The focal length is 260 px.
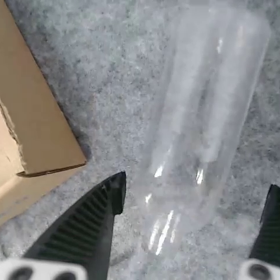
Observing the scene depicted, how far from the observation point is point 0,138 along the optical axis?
217mm

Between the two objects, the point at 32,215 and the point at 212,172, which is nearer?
the point at 212,172

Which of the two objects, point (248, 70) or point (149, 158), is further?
point (149, 158)

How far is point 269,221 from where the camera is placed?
94 millimetres

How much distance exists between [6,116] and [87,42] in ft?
0.237

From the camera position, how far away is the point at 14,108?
15.4 cm

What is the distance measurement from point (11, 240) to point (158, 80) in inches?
6.74

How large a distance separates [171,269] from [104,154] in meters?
0.081

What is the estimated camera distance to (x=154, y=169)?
157mm

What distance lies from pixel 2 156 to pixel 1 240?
2.67 inches

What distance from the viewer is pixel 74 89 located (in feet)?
0.608

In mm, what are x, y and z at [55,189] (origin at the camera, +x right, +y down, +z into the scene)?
(-61, 35, 194)

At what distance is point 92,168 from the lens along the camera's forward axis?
178 millimetres

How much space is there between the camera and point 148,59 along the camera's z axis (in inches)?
6.24

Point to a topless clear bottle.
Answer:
(211, 99)

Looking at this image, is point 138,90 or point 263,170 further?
point 138,90

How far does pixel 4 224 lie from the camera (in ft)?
0.719

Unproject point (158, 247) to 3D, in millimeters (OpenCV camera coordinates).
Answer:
(11, 64, 156)
